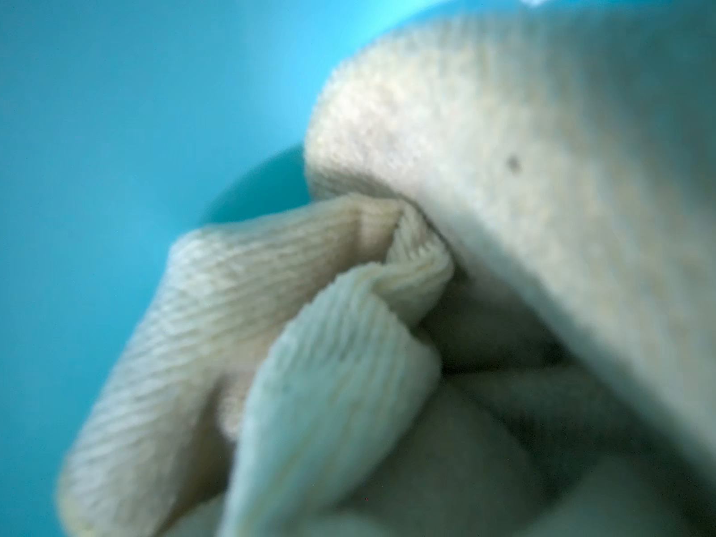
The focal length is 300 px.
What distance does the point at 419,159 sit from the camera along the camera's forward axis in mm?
65

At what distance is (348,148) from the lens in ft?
0.24

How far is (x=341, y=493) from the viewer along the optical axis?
65mm

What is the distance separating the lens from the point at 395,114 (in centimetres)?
6.3

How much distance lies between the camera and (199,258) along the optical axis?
67 mm

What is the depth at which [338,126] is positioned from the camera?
0.07 metres
